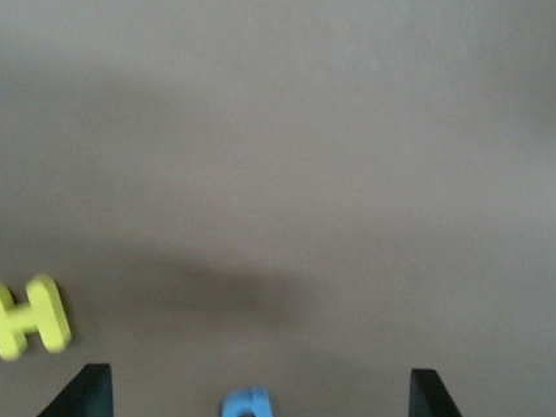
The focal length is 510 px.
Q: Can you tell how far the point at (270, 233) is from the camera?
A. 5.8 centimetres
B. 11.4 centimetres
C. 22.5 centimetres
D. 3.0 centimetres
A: C.
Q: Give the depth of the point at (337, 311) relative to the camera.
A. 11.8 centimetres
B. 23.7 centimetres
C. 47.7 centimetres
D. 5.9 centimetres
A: B.
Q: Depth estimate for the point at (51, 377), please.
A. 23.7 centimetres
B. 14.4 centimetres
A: A.
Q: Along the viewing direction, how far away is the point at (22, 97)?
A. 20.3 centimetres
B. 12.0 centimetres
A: A.
